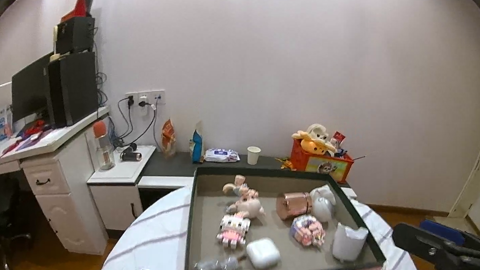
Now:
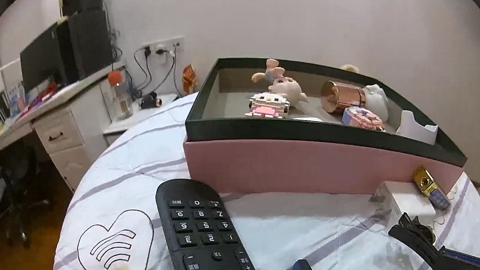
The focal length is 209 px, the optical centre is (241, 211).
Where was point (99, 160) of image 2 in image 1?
[111, 262]
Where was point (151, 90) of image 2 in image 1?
[132, 141]
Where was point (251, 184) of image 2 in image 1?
out of view
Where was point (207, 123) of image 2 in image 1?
out of view
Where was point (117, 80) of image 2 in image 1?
[101, 132]
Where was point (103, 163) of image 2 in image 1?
[117, 267]
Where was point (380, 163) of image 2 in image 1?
out of view
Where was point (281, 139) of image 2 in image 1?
out of view
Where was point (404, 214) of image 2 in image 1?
out of view
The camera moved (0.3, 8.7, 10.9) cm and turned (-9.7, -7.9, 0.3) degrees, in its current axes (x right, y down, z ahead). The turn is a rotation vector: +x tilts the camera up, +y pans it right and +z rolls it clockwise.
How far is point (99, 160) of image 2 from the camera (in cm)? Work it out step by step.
Same point in image 1: (111, 262)
Lens distortion: too large to triangulate
Estimated depth ≈ 18.8 cm
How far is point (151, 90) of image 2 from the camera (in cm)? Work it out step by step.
Same point in image 1: (132, 141)
Lens distortion: too large to triangulate
Estimated depth ≈ 99.9 cm
